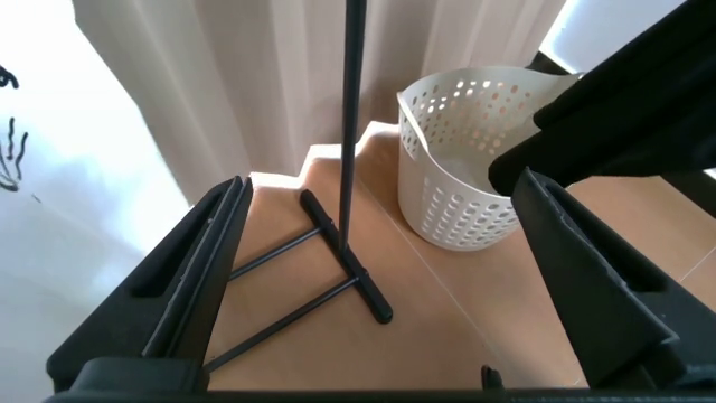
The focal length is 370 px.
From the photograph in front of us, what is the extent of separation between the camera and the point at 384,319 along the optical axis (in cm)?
86.9

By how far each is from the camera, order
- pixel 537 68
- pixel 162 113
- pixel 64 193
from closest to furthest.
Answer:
pixel 64 193 < pixel 162 113 < pixel 537 68

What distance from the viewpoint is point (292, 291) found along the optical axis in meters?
0.899

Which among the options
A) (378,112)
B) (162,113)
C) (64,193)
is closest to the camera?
(64,193)

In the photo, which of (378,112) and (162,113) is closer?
(162,113)

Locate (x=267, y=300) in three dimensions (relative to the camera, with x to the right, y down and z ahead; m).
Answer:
(-0.211, 0.236, 0.882)

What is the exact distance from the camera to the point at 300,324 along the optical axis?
865mm

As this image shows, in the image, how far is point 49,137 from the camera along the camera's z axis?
0.364m

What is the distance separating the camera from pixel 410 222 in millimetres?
1007

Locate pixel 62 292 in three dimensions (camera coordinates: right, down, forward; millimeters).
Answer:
(-248, 76, 307)

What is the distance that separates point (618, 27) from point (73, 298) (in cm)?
148.1

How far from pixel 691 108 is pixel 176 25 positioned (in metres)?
0.742

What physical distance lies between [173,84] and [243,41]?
0.149m

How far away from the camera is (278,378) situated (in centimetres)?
80.1

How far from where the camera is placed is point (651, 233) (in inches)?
43.44

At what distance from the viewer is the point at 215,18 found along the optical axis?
63.3 centimetres

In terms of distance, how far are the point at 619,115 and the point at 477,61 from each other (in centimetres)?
76.7

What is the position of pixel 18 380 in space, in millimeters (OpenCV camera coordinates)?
(-246, 129, 266)

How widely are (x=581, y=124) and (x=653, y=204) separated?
822 millimetres

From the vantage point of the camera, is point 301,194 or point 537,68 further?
point 537,68

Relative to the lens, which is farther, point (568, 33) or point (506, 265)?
point (568, 33)

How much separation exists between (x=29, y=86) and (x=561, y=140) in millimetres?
741

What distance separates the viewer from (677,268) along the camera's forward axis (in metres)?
1.032
